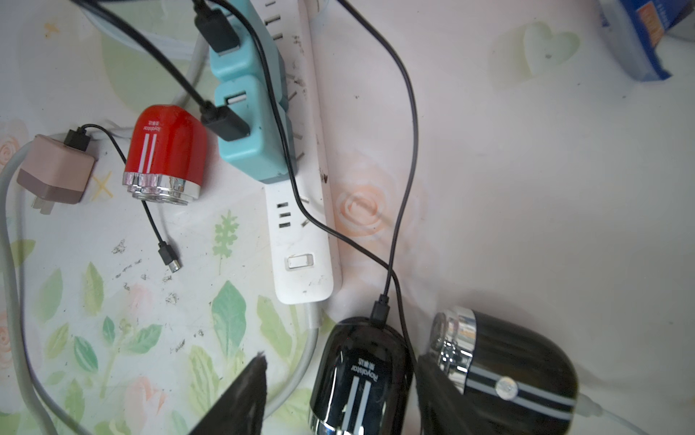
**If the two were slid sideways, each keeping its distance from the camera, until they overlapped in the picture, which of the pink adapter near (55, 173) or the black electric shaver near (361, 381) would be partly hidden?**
the pink adapter

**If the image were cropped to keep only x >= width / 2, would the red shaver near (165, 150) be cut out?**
yes

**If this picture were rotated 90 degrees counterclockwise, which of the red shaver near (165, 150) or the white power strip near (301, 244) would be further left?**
the red shaver

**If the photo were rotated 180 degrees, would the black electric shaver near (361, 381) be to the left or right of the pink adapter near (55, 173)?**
left

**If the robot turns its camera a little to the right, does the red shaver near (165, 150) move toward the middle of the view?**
no

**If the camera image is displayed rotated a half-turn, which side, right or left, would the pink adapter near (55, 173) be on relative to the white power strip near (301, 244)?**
right

